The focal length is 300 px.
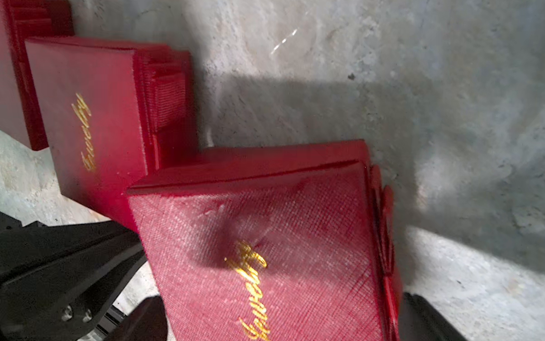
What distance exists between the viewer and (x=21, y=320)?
0.469 feet

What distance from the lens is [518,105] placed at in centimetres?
8.9

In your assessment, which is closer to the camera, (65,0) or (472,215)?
(472,215)

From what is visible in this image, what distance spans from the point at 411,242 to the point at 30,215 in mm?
372

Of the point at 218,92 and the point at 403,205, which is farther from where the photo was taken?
the point at 218,92

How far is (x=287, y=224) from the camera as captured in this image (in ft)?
0.329

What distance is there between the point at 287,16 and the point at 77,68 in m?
0.099

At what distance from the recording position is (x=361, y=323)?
0.109 meters

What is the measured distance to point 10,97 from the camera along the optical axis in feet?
0.587

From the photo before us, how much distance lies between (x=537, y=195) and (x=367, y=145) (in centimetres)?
5.3

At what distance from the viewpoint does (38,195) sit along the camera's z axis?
11.84 inches

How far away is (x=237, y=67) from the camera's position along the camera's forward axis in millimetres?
133

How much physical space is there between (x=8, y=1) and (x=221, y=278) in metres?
0.169

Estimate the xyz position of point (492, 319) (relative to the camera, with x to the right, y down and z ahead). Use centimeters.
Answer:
(8.1, 5.1, 11.7)

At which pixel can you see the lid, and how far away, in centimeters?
(303, 295), 11.0 centimeters

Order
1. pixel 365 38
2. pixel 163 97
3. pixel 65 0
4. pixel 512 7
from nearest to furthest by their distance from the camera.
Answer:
pixel 512 7 → pixel 365 38 → pixel 163 97 → pixel 65 0

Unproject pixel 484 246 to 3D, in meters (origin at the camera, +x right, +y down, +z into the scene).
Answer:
(0.074, 0.024, 0.109)

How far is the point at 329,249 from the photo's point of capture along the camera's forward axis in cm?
10.0
